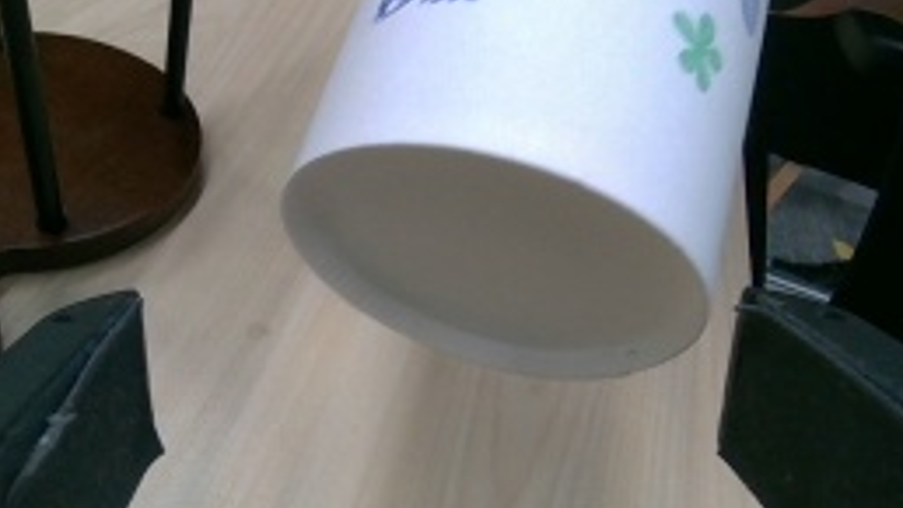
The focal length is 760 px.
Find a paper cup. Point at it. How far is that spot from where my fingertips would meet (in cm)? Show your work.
Where the fingertips would meet: pixel (429, 334), depth ≈ 11.4 cm
Paper cup: pixel (509, 187), depth ≈ 7.7 cm
Ahead = object depth − fingertip depth = 7.7 − 11.4 = -3.7 cm
Right of the fingertips ≈ 0.5 cm
Down from the fingertips ≈ -1.7 cm
Distance = √(ahead² + right² + down²) = √((-3.7)² + 0.5² + (-1.7)²) = 4.1 cm
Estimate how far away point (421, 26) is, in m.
0.082
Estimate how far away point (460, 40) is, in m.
0.079
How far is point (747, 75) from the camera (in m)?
0.088
